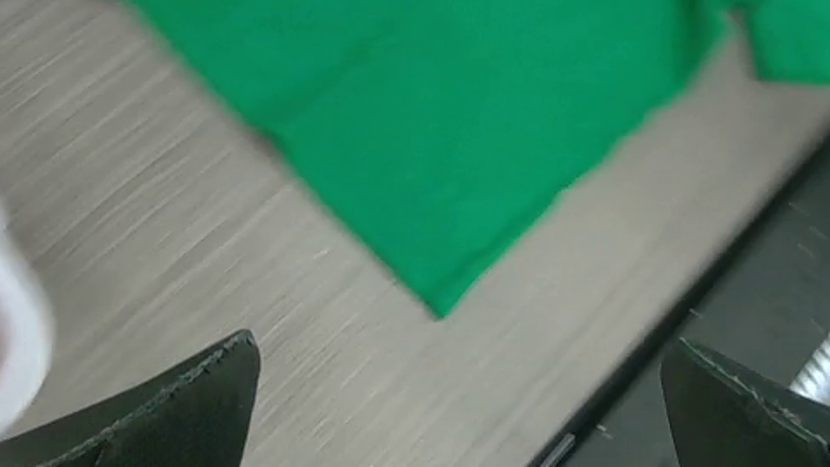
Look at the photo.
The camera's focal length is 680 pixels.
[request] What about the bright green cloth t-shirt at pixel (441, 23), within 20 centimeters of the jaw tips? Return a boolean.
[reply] False
